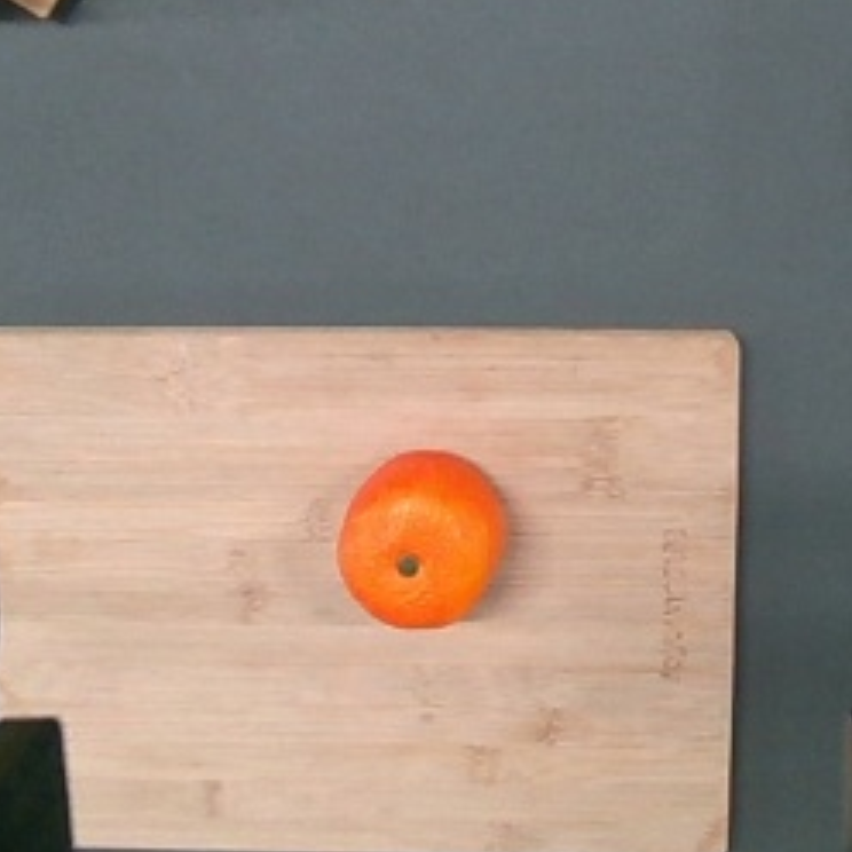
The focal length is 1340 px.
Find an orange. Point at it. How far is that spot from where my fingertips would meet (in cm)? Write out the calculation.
Where the fingertips would meet: at (462, 799), depth ≈ 16.4 cm
Orange: at (424, 520), depth ≈ 51.8 cm
Ahead = object depth - fingertip depth = 51.8 - 16.4 = 35.4 cm
Right of the fingertips ≈ -3.7 cm
Down from the fingertips ≈ 2.5 cm
Straight-line distance = sqrt(ahead^2 + right^2 + down^2) = sqrt(35.4^2 + (-3.7)^2 + 2.5^2) = 35.7 cm
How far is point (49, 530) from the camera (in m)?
0.582
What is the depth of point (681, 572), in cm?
57.6
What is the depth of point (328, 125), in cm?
56.5
